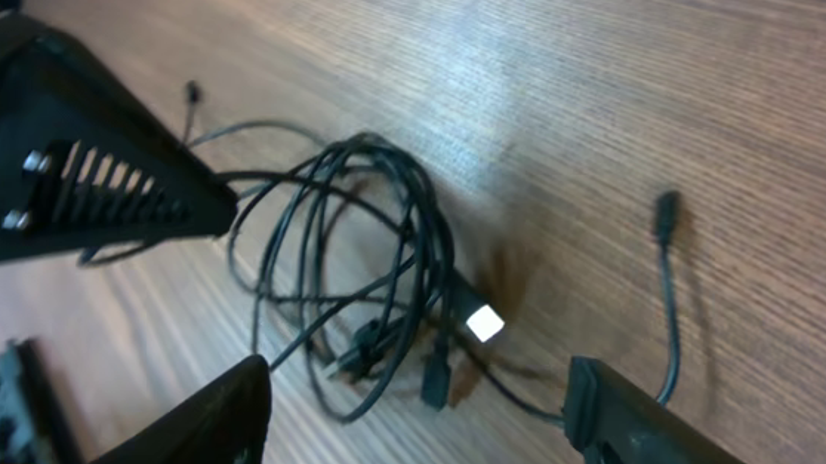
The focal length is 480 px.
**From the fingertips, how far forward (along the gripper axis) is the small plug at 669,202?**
10.6 cm

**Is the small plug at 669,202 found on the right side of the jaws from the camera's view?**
Yes

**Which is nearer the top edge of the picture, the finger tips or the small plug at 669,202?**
The small plug at 669,202

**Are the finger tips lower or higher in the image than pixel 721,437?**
Higher

